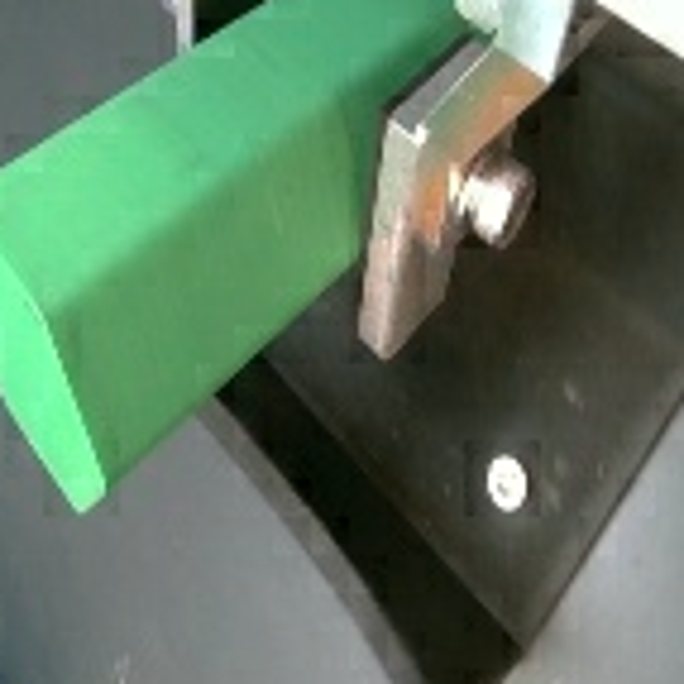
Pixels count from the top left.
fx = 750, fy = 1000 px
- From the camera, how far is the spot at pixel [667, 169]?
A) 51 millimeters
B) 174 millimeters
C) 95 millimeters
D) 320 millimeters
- B)
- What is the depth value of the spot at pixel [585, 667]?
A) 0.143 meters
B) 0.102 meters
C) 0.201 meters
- C)
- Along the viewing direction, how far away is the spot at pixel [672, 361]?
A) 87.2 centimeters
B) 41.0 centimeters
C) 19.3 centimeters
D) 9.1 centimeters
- C)
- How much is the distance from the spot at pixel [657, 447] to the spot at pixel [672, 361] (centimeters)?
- 1.7 centimeters
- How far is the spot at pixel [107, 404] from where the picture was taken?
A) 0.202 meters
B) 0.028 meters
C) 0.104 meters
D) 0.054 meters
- C)
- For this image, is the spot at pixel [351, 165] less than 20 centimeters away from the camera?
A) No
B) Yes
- B)
